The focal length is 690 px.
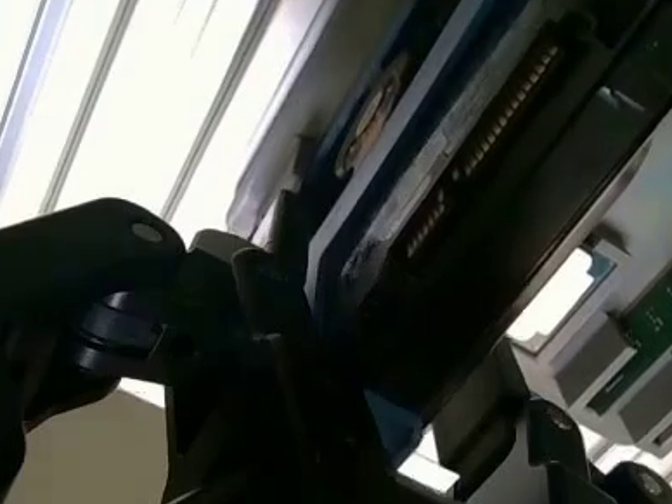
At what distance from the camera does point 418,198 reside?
9.9 cm

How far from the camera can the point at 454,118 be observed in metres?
0.108

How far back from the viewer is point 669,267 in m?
0.254

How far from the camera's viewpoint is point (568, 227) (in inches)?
3.65

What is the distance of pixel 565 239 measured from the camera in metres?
0.094

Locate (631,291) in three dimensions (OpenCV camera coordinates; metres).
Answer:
(0.113, 0.015, 0.260)

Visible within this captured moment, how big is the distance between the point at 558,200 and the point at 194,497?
59mm

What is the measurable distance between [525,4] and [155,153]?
17.7 cm

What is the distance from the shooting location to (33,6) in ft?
0.762

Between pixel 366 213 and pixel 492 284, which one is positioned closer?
pixel 492 284

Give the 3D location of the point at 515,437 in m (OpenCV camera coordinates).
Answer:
(0.031, 0.032, 0.116)

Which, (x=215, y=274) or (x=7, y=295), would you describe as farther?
(x=215, y=274)

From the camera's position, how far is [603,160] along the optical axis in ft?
0.290

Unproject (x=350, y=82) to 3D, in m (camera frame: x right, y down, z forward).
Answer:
(0.005, -0.055, 0.230)

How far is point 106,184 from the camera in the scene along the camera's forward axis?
259 mm

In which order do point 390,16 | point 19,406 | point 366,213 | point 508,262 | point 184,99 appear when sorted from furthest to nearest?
1. point 184,99
2. point 390,16
3. point 366,213
4. point 508,262
5. point 19,406

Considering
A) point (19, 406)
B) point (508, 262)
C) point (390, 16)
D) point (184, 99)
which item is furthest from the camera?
point (184, 99)

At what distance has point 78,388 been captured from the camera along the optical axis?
0.313 feet

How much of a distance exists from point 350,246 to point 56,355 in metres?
0.057

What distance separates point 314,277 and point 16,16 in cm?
16.5

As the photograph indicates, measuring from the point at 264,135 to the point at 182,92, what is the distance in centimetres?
3.1

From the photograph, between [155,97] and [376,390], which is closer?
[376,390]

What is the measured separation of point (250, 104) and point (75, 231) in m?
0.150
